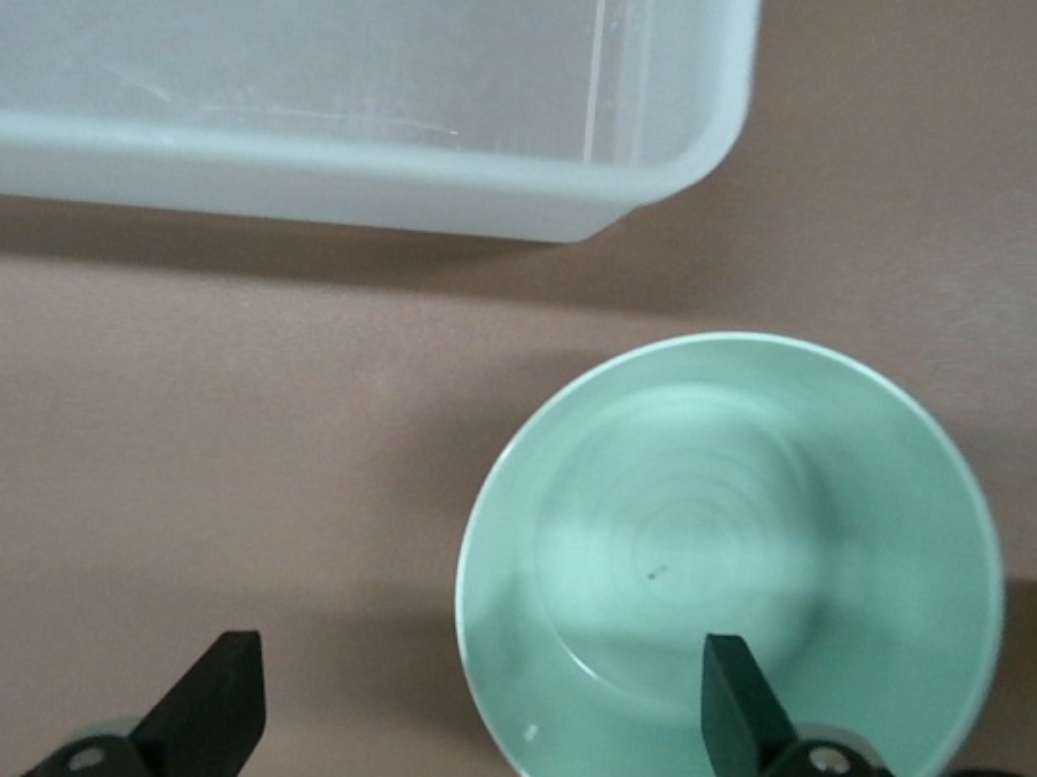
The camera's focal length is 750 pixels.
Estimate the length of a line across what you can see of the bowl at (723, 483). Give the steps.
Actual span ≈ 12.3 cm
Edges: (460, 643), (989, 517)
Apparent span = √((989 − 460)² + (643 − 517)²) = 544 px
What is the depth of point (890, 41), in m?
0.203
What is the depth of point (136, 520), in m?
0.208
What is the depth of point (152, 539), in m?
0.208
